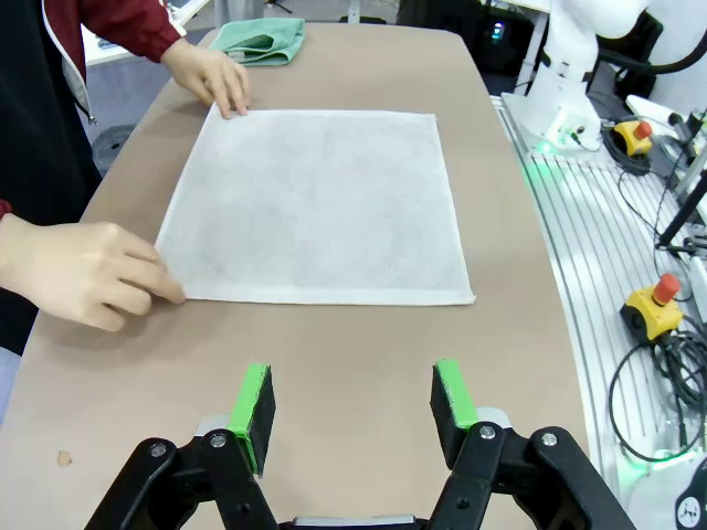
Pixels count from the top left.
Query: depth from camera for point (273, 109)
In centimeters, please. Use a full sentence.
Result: The estimated depth of point (273, 109) from the camera is 58 cm.
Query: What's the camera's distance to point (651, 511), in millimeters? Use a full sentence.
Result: Looking through the camera, point (651, 511) is about 329 mm away.
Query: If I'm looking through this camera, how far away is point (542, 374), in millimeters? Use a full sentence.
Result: From where the picture was taken, point (542, 374) is about 351 mm away.
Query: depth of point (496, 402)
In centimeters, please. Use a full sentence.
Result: From the lens, point (496, 402) is about 34 cm away.
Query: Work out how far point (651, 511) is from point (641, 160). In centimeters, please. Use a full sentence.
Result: The segment joining point (651, 511) and point (641, 160) has a length of 80 cm.
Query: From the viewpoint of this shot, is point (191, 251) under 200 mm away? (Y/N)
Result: N
